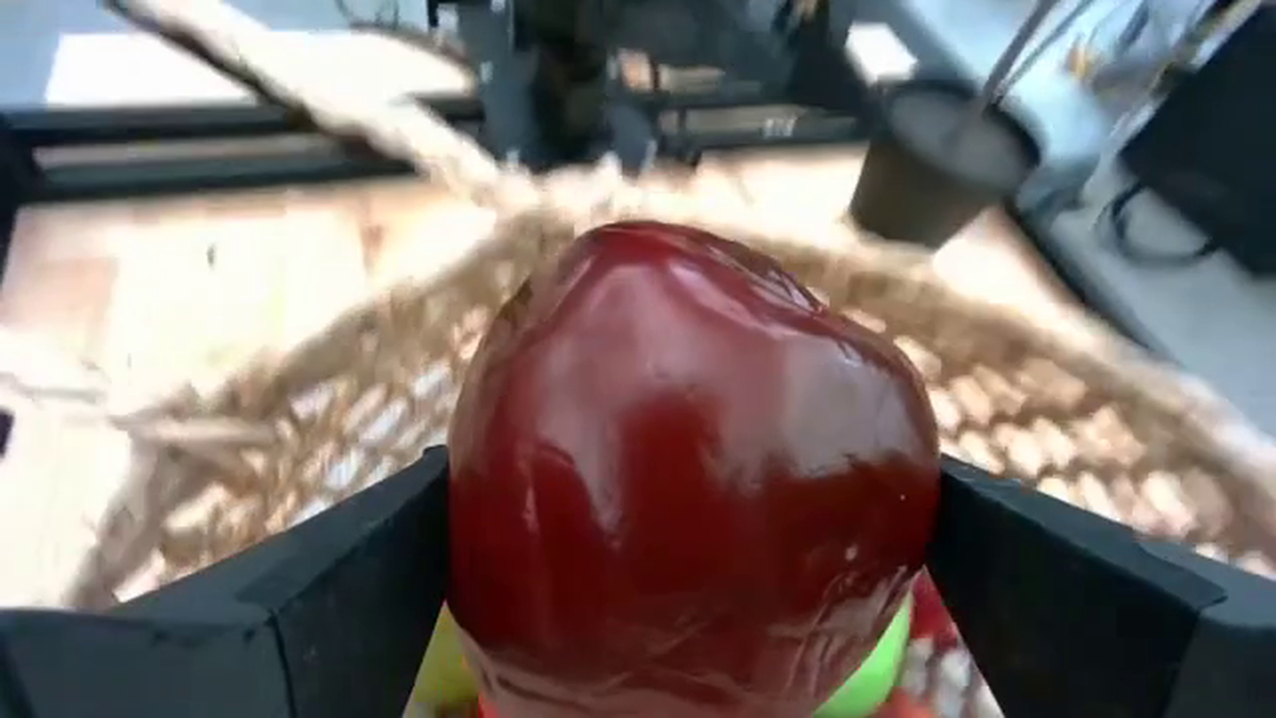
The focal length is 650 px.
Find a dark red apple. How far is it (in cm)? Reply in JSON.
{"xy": [686, 469], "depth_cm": 7.6}
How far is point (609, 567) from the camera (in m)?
0.077
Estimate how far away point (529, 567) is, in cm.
7.9
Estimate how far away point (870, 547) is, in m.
0.085
